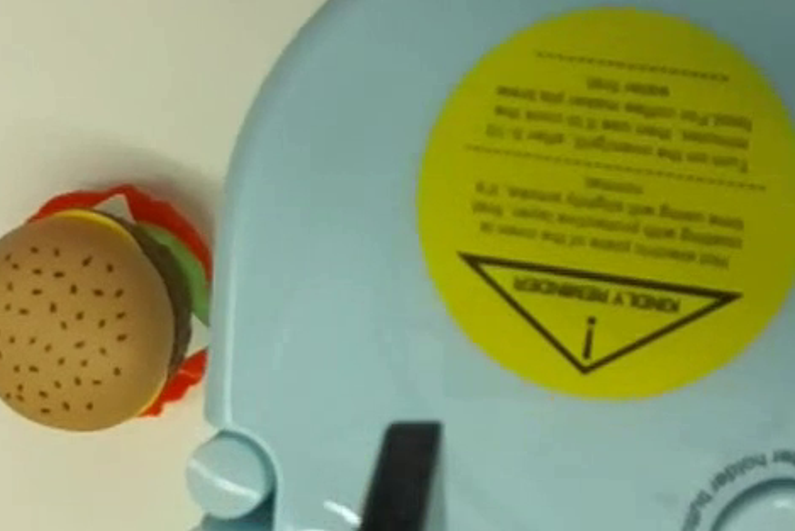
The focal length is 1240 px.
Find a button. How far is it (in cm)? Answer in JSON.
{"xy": [765, 525], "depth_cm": 21.3}
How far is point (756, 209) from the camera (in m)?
0.20
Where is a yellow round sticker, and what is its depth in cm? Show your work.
Location: (614, 163)
Edges: (612, 9), (612, 397)
Apparent span = 397 − 9 = 388 px
True span ≈ 6.5 cm
Distance from the camera = focal length × true span ÷ apparent span = 1240 × 6.5 ÷ 388 = 20.8 cm
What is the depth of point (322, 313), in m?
0.22
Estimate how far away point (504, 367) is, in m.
0.21
